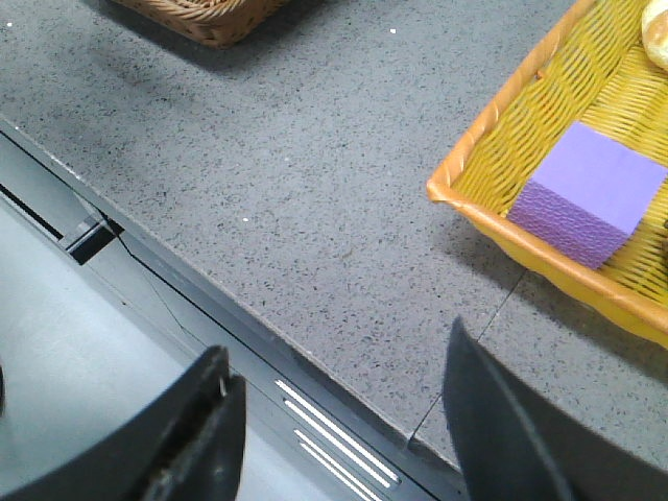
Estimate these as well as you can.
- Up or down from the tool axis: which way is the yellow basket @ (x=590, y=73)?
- Up.
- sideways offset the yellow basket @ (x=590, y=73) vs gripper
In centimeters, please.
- 19.7 cm right.
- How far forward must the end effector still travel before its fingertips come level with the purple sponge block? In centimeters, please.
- 18.2 cm.
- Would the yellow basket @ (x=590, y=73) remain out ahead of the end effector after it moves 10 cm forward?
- Yep.
